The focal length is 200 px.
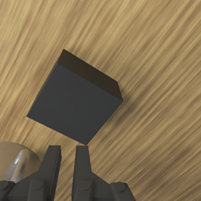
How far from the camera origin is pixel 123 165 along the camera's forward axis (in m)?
0.282

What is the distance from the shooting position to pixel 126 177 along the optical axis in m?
0.295

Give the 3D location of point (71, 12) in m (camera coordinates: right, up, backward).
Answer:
(-0.028, 0.082, -0.182)

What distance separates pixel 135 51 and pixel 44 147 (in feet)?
0.551

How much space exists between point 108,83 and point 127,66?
0.033 metres

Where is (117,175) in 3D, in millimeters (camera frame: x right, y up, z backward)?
(25, -110, -292)

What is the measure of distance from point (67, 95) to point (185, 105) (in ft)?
0.474

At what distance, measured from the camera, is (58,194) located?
308 millimetres

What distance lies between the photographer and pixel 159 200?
0.325 metres

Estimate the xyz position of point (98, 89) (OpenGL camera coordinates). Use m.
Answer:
(-0.002, 0.010, -0.172)

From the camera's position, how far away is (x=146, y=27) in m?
0.193

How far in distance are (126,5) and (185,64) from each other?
87mm

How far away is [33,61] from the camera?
203mm

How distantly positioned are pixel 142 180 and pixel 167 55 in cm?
18.9

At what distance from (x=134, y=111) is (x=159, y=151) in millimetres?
75

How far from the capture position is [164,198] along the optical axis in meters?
0.322

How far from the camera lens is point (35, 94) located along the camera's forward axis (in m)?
0.221

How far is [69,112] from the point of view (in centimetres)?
18.2
